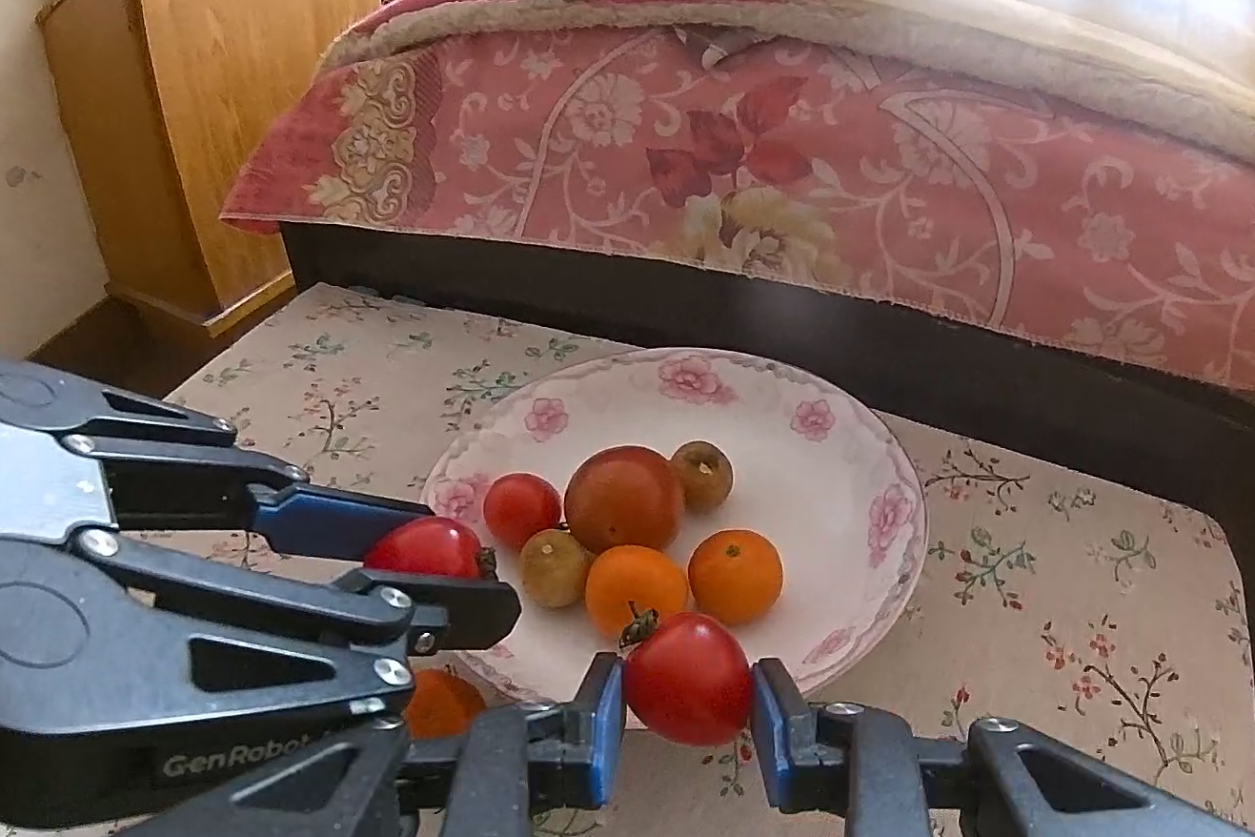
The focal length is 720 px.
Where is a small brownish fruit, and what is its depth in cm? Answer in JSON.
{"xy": [705, 477], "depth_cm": 26.1}
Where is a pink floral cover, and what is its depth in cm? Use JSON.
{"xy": [1039, 218], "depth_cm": 24.8}
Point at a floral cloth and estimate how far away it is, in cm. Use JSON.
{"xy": [1082, 605], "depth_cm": 23.8}
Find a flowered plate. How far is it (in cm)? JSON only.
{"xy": [827, 480], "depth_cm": 27.5}
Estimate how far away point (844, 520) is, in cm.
26.1
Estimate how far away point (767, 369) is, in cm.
30.0
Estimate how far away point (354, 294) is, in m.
0.434
